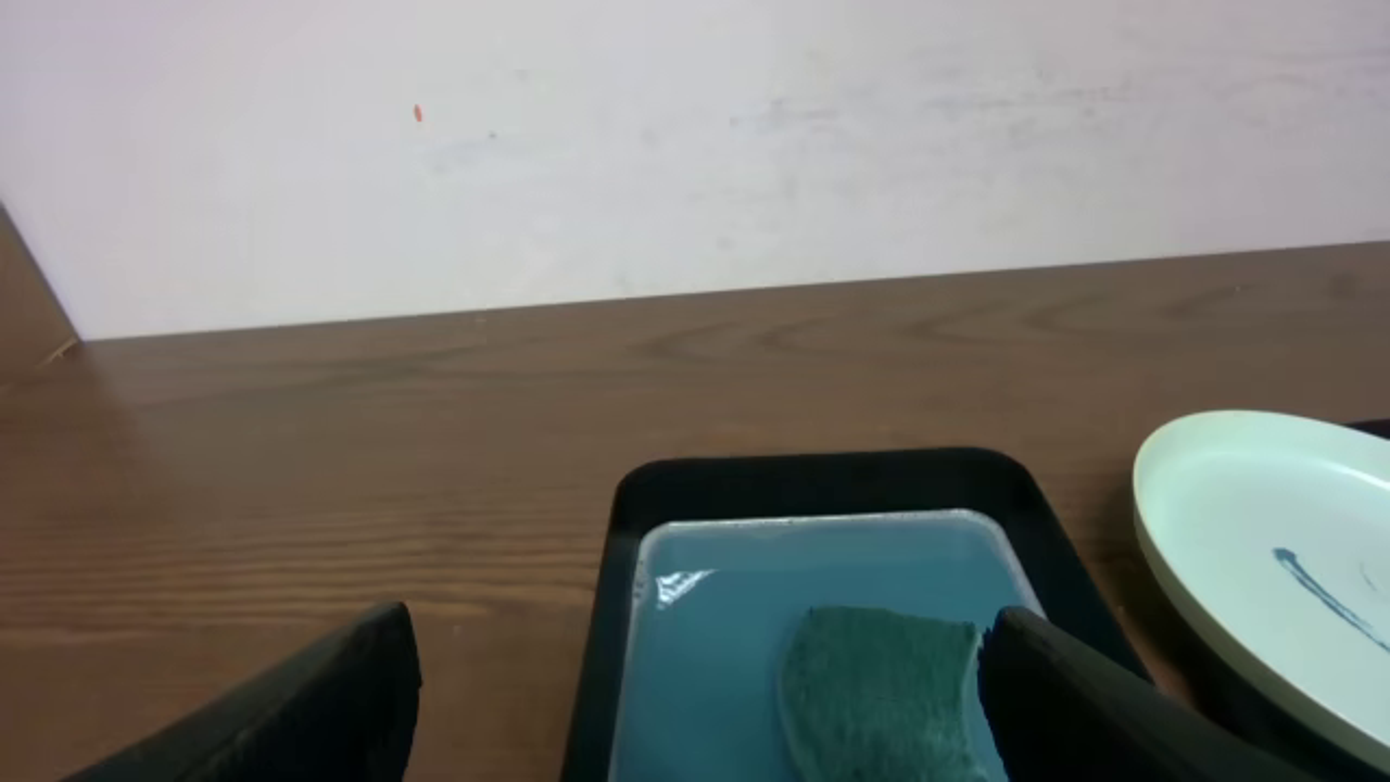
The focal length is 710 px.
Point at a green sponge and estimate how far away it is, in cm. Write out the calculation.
Location: (872, 685)
Edges: (778, 694), (963, 694)
Size in the image = 963 − 778 = 185 px
Real size ≈ 6.2 cm
Distance from the camera = focal length × real size / size in the image = 710 × 6.2 / 185 = 23.8 cm
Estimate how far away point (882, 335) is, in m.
0.522
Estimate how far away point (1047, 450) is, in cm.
39.1
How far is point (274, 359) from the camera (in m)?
0.567
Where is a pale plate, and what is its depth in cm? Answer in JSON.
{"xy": [1262, 485], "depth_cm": 31.4}
